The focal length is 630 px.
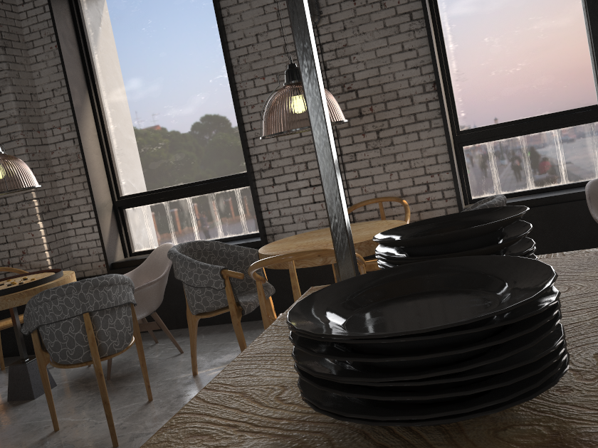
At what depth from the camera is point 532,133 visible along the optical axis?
4.87m

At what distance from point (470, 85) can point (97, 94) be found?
340 cm

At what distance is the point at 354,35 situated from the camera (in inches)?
192

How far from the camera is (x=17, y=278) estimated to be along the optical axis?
15.8ft

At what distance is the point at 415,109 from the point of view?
484cm

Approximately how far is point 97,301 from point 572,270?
277cm

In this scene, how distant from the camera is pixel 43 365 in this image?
3.72 m

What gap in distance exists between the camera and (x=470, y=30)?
4916 millimetres

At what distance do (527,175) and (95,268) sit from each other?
392 cm

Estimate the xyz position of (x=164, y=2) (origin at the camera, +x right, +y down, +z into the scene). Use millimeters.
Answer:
(-1214, -2006, 5620)

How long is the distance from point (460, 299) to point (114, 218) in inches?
220

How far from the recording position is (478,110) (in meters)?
5.00

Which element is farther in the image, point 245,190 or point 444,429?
point 245,190

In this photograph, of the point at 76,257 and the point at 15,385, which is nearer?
the point at 15,385

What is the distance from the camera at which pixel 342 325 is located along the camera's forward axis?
750 mm

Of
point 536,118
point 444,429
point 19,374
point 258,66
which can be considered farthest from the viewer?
point 258,66

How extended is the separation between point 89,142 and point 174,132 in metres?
0.79

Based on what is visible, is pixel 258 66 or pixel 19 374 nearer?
pixel 19 374

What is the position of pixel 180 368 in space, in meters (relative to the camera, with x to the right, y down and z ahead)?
(-0.85, 1.04, 4.56)

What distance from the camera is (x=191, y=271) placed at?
3914mm

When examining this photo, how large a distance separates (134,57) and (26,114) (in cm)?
110

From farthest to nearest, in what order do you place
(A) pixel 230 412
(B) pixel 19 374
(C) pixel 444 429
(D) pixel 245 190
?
(D) pixel 245 190 > (B) pixel 19 374 > (A) pixel 230 412 > (C) pixel 444 429

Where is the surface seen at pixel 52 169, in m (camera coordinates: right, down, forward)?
(-2.32, -0.51, 5.87)
